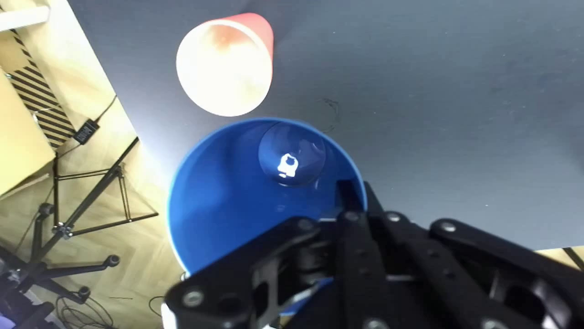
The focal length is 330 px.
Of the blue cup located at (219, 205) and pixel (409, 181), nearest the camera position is the blue cup located at (219, 205).
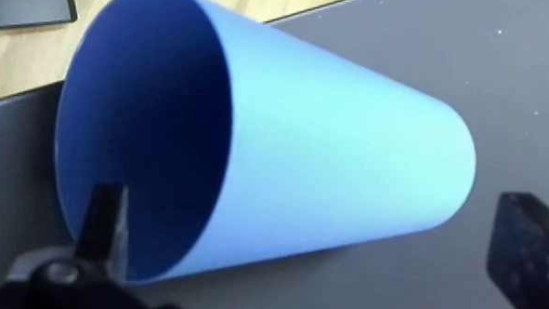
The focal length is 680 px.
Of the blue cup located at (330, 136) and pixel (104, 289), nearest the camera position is pixel (104, 289).
